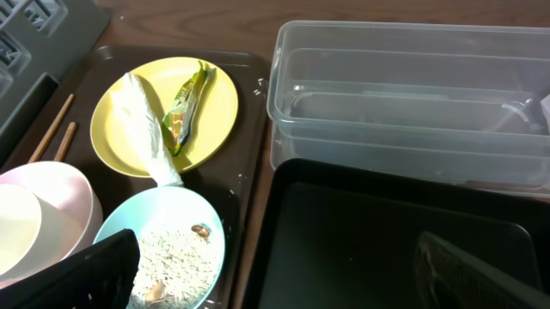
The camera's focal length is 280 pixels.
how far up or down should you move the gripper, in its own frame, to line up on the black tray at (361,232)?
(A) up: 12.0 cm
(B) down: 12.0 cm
(B) down: 12.0 cm
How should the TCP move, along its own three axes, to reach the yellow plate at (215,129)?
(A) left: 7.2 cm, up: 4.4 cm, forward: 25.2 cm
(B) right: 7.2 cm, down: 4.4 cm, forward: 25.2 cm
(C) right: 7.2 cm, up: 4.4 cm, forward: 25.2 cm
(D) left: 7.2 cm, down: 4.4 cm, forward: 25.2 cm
(D) left: 7.2 cm, down: 4.4 cm, forward: 25.2 cm
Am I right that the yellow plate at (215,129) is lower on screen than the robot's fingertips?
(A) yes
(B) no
(B) no
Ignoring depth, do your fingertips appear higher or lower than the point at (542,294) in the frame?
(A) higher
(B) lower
(A) higher
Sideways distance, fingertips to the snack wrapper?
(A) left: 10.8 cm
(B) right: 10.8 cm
(A) left: 10.8 cm
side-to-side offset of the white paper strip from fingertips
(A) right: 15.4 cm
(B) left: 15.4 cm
(B) left: 15.4 cm
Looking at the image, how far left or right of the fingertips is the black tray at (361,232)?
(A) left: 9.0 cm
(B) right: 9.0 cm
(B) right: 9.0 cm
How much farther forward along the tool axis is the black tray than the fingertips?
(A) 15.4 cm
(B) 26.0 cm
(A) 15.4 cm
